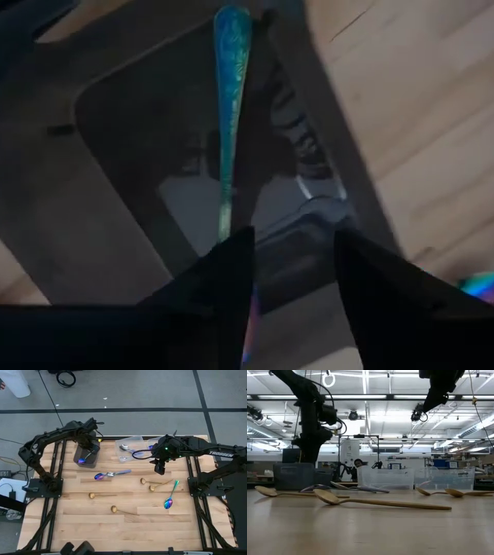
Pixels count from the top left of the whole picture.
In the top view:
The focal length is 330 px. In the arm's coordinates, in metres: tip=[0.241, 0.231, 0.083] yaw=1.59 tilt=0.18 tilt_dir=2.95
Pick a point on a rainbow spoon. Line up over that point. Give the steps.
Rainbow spoon: at (230, 113)
Where the gripper would land: (281, 192)
Offset right in the picture ≈ -0.029 m
Offset up in the picture ≈ 0.047 m
Picture right, in the arm's axes = (cos(yaw), sin(yaw)) = (cos(1.59), sin(1.59)) = (-0.019, 1.000)
Picture up, in the arm's axes = (-sin(yaw), cos(yaw)) = (-1.000, -0.019)
Move = offset right × picture right + offset up × picture up = -0.029 × (-0.019, 1.000) + 0.047 × (-1.000, -0.019) = (-0.046, -0.030) m
Target = tip + move = (0.241, 0.231) + (-0.046, -0.030) = (0.195, 0.201) m
Distance to move = √((-0.046)² + (-0.030)²) = 0.055 m
Already lined up (within 0.02 m)? 0.055 ≥ 0.02, so no
